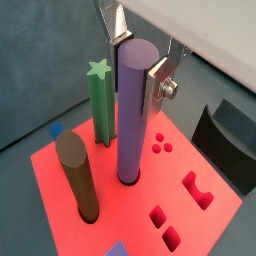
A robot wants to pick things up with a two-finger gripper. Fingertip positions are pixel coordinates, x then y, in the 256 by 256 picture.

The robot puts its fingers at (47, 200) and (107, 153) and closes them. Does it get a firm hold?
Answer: Yes

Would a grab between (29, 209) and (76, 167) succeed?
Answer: No

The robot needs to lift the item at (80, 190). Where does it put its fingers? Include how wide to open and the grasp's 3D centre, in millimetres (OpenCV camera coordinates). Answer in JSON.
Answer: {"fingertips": [[56, 187], [97, 155]], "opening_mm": 46, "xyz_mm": [-48, 32, 159]}

